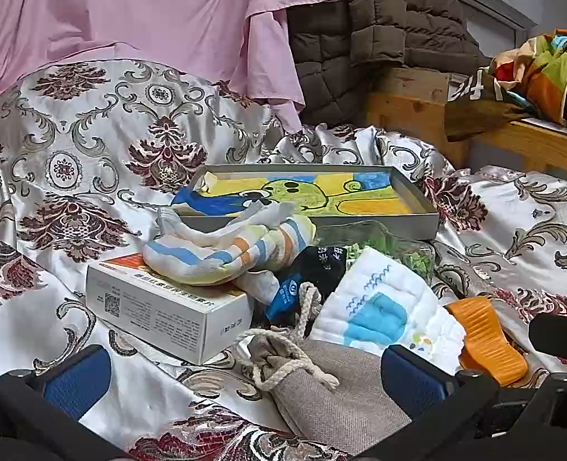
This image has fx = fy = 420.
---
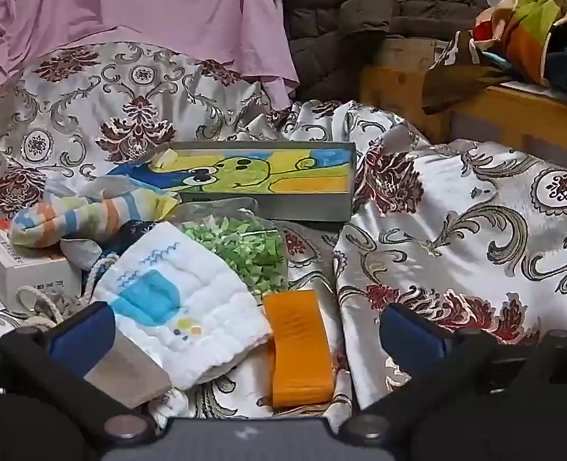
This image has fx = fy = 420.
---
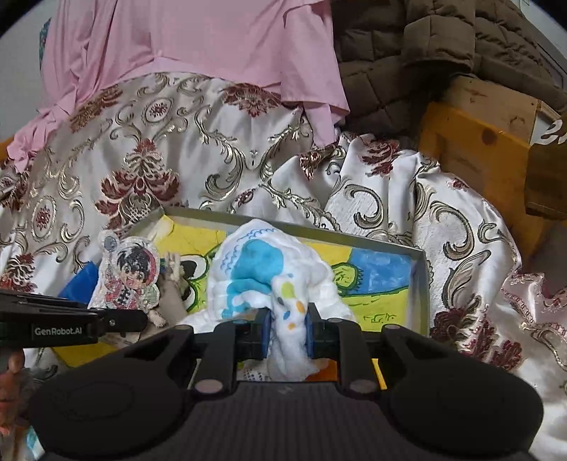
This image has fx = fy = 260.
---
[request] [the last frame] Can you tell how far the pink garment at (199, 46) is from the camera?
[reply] I'd estimate 0.57 meters.
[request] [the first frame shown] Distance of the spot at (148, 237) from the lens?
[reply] The camera is 0.52 meters from the spot at (148, 237).
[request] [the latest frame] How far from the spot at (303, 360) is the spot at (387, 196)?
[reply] They're about 0.26 meters apart.
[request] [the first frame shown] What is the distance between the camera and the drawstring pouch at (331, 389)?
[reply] About 0.26 meters.
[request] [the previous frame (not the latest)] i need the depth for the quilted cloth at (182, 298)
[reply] Maybe 0.28 meters.
